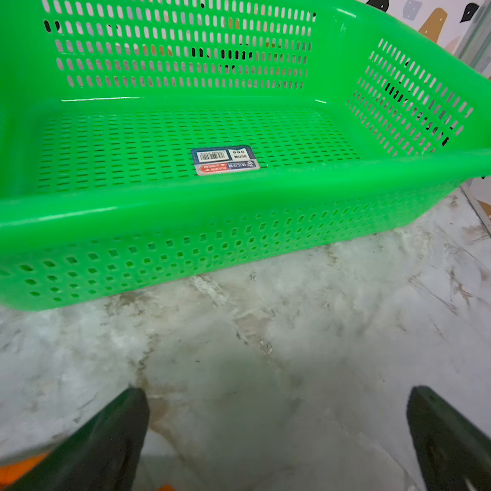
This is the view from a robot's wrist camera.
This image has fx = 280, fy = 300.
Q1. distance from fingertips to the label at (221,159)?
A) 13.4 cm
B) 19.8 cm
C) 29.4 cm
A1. B)

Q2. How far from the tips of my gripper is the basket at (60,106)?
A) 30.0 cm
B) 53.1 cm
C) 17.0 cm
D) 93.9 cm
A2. A)

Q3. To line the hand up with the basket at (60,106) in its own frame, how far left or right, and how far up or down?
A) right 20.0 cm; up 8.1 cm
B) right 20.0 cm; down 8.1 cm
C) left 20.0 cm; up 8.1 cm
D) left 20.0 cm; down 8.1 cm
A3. C)

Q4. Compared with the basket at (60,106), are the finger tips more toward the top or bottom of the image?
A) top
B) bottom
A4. B)

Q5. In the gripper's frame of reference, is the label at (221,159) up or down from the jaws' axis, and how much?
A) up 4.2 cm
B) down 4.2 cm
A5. A)

